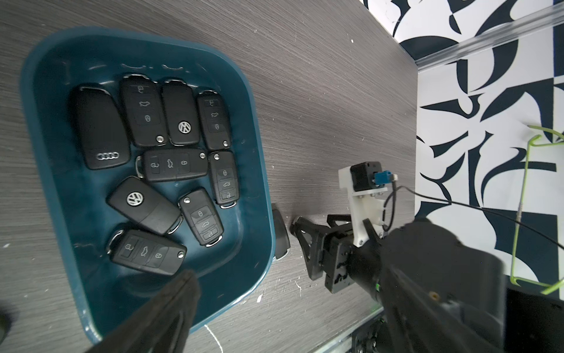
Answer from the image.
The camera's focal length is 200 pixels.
### To centre the car key at column 134, row 199 in a zoomed-in view, which direction should the image itself be dragged, right or left?
A) left B) right
B

### If a hook dragged the dark teal storage box at column 85, row 54 horizontally until it lined up with the picture's centre, would it move left or right?
A) right B) left
A

